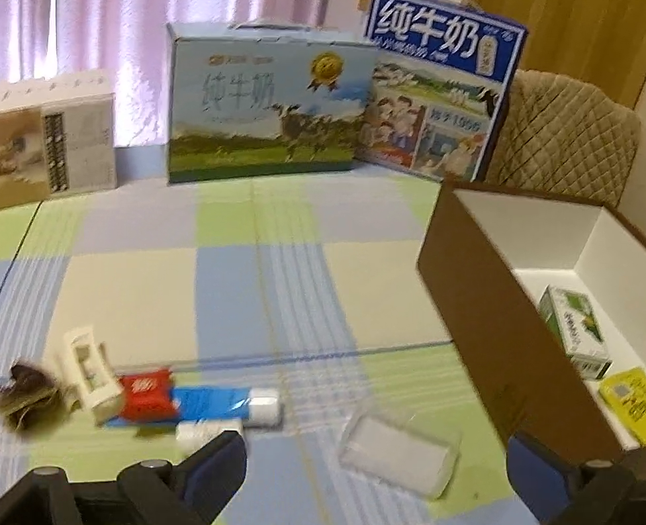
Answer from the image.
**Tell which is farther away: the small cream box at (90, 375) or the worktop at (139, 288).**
The worktop is the more distant one.

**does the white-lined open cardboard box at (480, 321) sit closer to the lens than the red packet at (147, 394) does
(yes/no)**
No.

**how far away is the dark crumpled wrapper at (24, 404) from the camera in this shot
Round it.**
It's 31 cm away.

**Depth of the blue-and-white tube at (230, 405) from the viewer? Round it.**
Somewhere near 36 cm.

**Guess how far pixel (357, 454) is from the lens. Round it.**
Depth: 36 cm.

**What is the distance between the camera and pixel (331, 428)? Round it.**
I'd estimate 38 cm.

